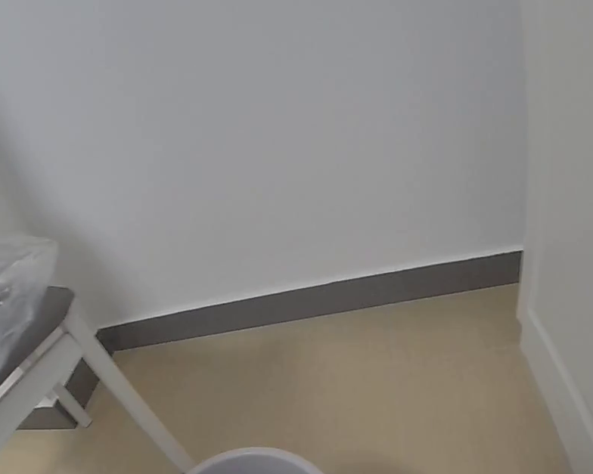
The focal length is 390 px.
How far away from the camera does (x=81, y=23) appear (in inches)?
26.31

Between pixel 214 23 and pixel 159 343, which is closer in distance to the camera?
pixel 214 23

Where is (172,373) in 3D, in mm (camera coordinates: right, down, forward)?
(-317, 336, 916)

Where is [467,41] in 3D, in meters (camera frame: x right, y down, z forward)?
(0.299, -0.360, 0.661)

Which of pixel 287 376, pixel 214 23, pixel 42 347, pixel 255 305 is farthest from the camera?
pixel 255 305

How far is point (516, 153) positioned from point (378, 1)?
0.390 m

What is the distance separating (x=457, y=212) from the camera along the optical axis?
0.816 m

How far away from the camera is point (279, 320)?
38.36 inches

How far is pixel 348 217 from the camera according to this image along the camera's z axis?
84.0cm

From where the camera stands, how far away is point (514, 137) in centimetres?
73.1

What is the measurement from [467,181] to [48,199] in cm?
92.8

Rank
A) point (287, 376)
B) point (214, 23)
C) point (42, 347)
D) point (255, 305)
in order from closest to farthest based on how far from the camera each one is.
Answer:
point (42, 347), point (214, 23), point (287, 376), point (255, 305)

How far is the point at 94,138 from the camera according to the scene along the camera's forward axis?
2.551ft

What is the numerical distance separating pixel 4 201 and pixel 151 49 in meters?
0.507

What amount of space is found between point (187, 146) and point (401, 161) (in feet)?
1.382

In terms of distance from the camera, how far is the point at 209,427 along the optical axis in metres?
0.736

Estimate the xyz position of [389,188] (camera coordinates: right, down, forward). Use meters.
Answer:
(0.188, -0.102, 0.804)

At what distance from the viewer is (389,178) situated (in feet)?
2.606

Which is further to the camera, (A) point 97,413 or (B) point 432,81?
(A) point 97,413

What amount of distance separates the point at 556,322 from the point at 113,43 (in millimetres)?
893

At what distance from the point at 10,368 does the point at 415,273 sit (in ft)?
2.628

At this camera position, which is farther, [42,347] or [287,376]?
[287,376]

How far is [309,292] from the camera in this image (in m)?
0.932
